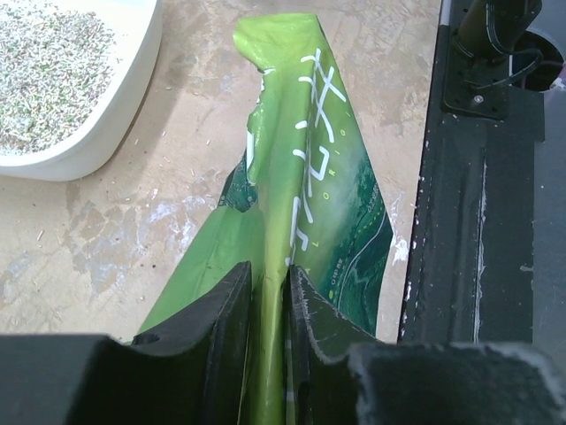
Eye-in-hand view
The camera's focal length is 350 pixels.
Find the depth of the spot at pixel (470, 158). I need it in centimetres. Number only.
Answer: 35.5
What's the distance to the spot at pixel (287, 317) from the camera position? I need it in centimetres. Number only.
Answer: 11.9
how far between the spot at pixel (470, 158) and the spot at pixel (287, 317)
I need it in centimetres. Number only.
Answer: 31.7
